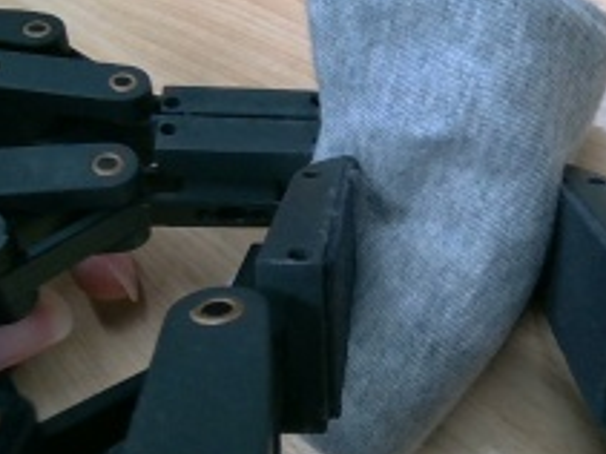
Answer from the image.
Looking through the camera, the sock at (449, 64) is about 0.081 meters away.
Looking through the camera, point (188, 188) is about 0.116 meters away.
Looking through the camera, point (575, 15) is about 0.079 meters away.
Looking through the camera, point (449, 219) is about 0.085 meters away.
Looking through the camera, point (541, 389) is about 0.098 meters away.
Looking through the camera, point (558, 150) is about 0.084 meters away.
